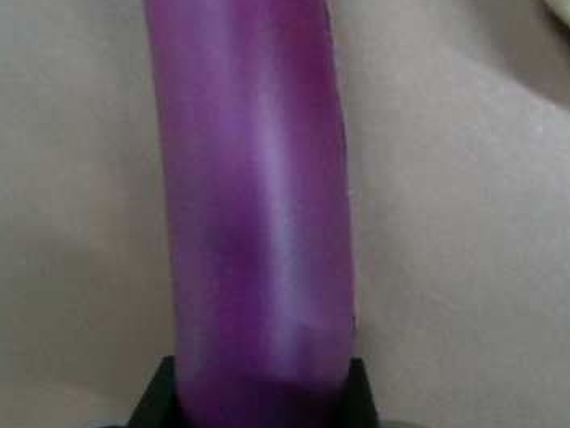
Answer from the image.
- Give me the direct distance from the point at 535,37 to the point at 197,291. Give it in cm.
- 9.5 centimetres
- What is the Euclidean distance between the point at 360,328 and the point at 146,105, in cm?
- 7.7 centimetres
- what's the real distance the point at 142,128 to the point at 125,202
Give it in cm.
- 1.9 centimetres
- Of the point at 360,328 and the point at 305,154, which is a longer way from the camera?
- The point at 360,328
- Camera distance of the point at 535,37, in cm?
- 14.1 centimetres
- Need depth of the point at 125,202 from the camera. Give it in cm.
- 15.7 centimetres
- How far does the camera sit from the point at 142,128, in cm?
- 15.2 centimetres
